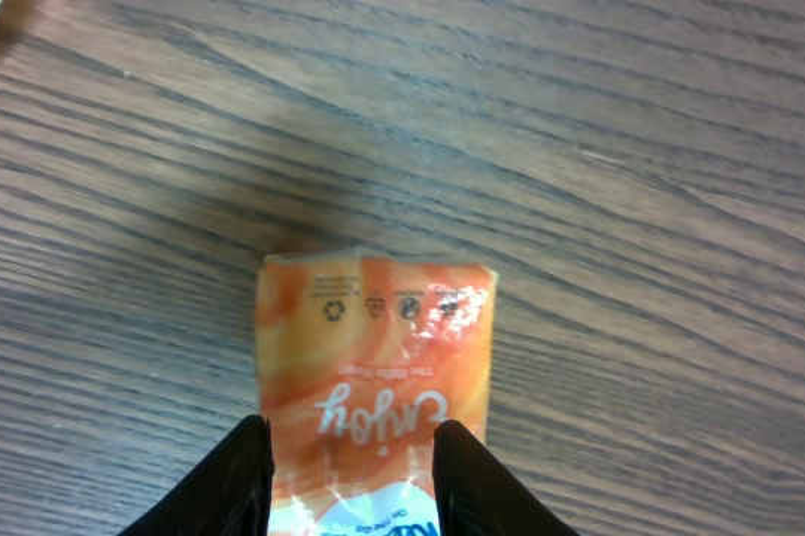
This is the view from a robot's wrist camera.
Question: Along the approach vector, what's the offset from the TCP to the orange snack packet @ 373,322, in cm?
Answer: around 1.7 cm

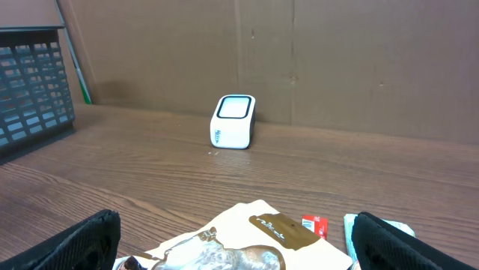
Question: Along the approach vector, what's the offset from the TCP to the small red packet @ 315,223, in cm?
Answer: around 17.6 cm

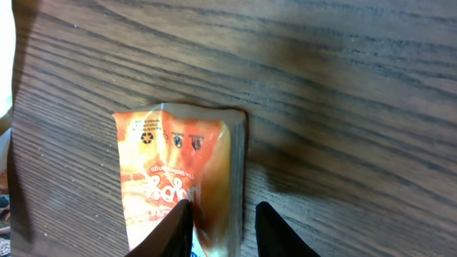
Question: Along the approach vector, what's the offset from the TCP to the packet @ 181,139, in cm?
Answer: around 1.1 cm

